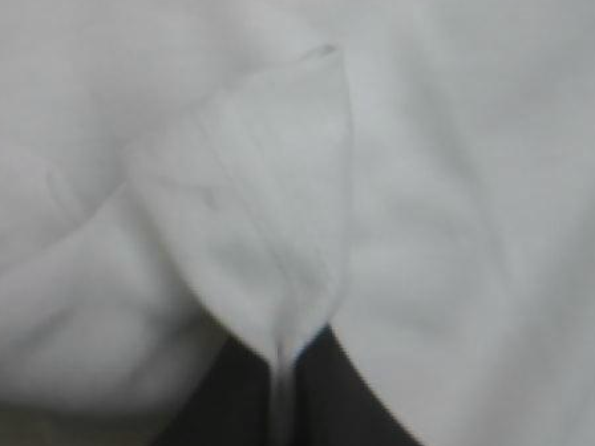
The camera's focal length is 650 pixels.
Q: is the spot at pixel [375, 287] behind the spot at pixel [279, 308] depth-wise
A: Yes.
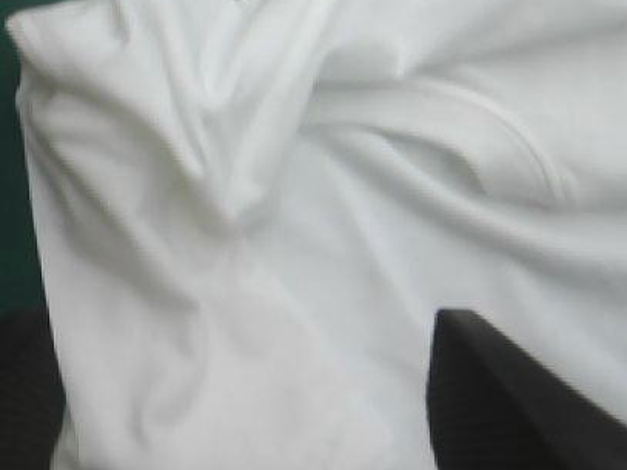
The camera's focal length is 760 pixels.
Q: is the spot at pixel [501, 378] behind the spot at pixel [513, 134] depth-wise
A: No.
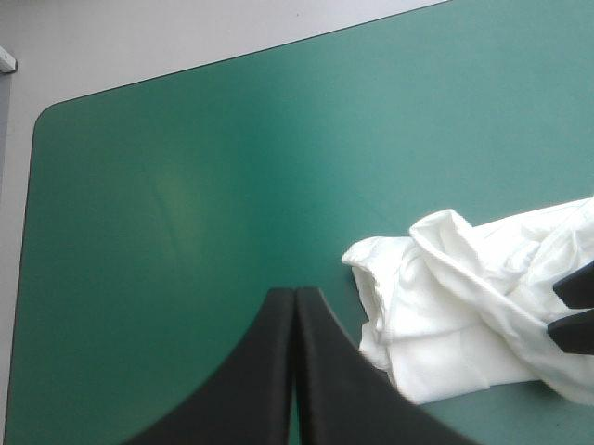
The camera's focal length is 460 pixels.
Q: is the spot at pixel [455, 221] behind the spot at pixel [565, 22] depth-wise
A: No.
